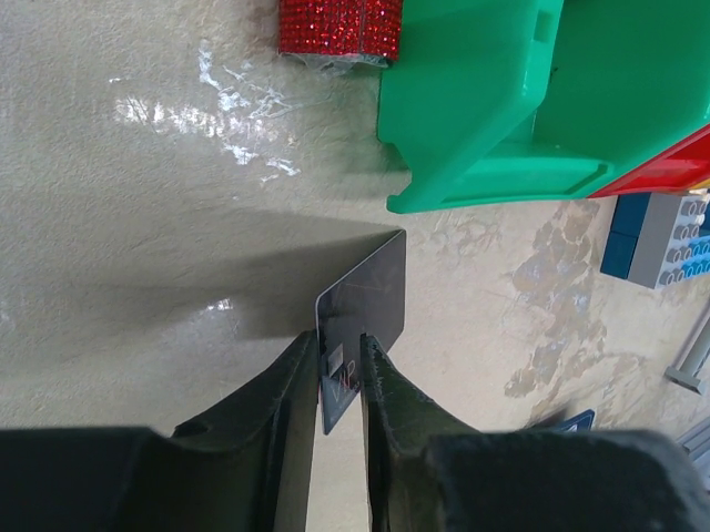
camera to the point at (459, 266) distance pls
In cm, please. 23.2 centimeters
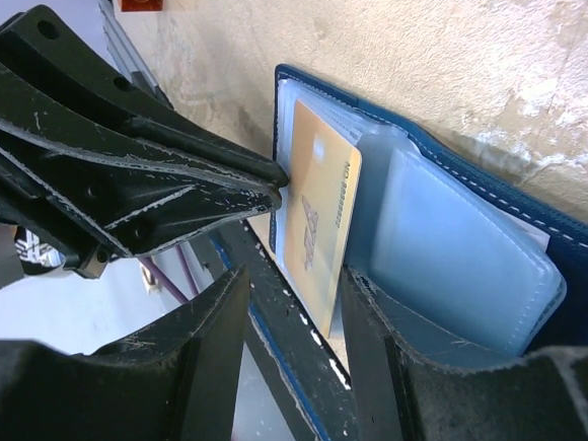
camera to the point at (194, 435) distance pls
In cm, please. 7.7 centimeters
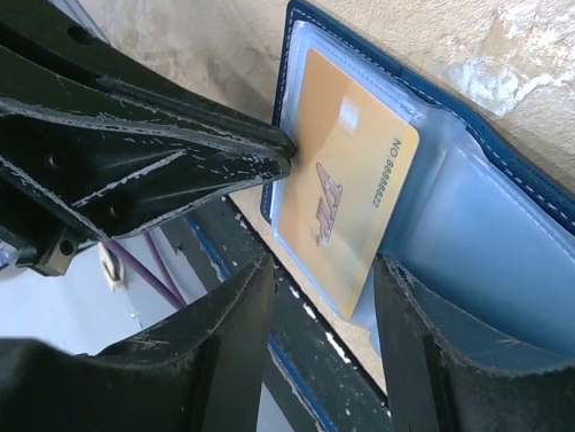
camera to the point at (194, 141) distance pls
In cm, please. 15.3 centimeters
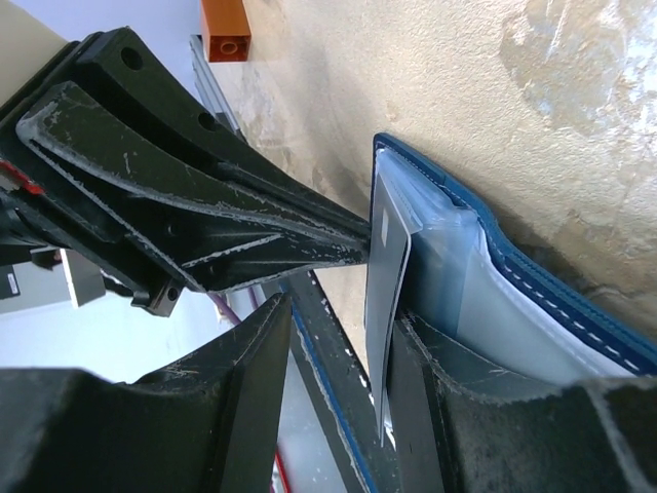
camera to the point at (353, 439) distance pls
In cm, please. 26.2 centimeters
